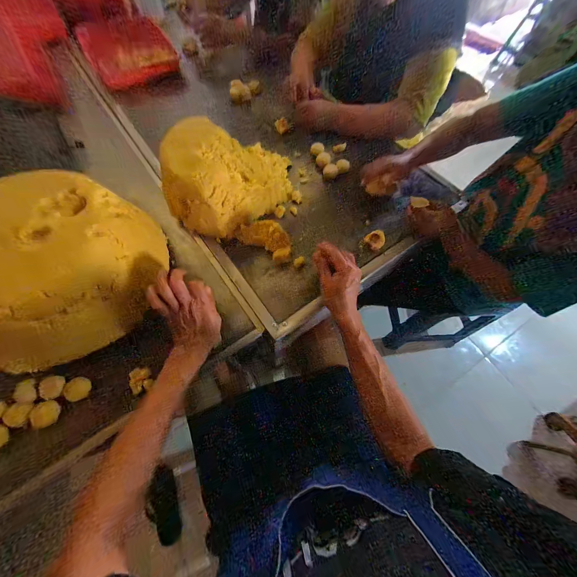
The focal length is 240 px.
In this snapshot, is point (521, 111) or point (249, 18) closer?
point (521, 111)

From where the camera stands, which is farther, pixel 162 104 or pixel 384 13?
pixel 162 104

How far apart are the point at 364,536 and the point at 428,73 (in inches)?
38.05

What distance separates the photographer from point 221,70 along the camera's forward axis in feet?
3.006

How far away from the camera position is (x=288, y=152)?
73.2 cm

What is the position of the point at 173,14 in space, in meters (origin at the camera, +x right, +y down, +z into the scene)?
(-0.380, -0.905, 0.807)

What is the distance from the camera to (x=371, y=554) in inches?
12.68

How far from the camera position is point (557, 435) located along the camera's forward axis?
1051 millimetres

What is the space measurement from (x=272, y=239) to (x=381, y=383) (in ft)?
1.147

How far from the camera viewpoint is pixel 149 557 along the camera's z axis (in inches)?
10.78

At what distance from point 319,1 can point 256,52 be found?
0.253 metres

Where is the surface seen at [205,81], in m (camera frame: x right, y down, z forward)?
(-0.310, -0.776, 0.916)

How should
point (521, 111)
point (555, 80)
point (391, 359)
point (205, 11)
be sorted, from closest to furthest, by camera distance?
point (555, 80)
point (521, 111)
point (205, 11)
point (391, 359)

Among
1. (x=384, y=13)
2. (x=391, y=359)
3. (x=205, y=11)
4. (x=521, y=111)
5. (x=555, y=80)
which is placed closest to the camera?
(x=555, y=80)

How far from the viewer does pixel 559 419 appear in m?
1.049

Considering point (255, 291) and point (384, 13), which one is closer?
point (255, 291)

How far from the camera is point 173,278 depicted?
423 mm

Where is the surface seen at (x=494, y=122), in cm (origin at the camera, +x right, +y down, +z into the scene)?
(47.7, -38.4, 56.7)

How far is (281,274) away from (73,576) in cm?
45.2

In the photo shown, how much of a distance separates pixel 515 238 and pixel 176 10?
1227mm

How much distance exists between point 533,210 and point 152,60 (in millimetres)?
1212

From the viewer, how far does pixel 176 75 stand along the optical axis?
2.861 feet

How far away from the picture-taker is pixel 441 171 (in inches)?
25.82
